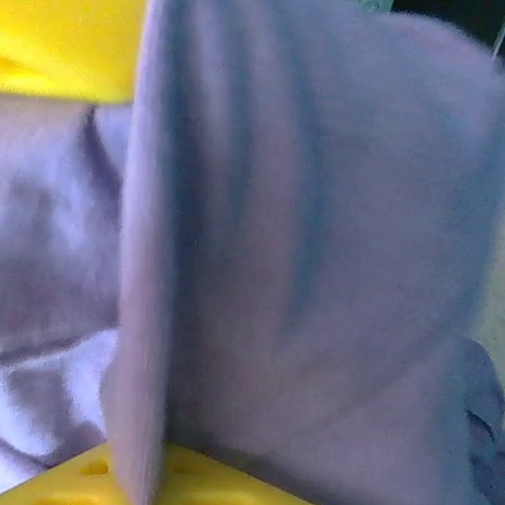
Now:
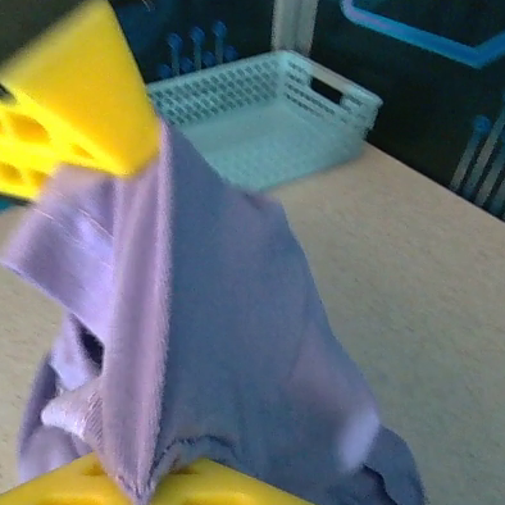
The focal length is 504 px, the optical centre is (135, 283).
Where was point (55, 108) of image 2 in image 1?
moved
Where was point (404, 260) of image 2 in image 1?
hidden
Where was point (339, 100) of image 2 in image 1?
out of view
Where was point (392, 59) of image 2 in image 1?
out of view
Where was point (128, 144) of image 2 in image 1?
moved
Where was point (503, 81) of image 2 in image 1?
out of view
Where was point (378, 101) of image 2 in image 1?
out of view
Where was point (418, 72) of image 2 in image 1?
out of view
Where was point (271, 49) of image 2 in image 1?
out of view
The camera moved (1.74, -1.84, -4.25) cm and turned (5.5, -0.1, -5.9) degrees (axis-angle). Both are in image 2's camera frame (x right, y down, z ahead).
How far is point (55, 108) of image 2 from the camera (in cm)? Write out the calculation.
Same point in image 1: it moved, so can't triangulate
Depth by eye ≈ 11.2 cm
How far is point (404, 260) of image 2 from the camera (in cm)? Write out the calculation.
Same point in image 1: hidden, so can't triangulate
Depth by eye ≈ 53.9 cm
